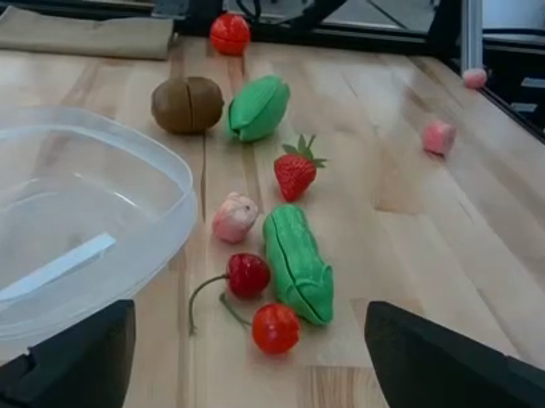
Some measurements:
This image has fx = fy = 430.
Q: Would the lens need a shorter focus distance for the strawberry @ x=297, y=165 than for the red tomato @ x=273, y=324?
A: no
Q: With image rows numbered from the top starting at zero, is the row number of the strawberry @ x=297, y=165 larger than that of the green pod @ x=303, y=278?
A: no
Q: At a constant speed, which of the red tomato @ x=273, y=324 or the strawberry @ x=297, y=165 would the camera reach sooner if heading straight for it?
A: the red tomato
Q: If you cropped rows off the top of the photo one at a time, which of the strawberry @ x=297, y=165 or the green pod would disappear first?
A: the strawberry
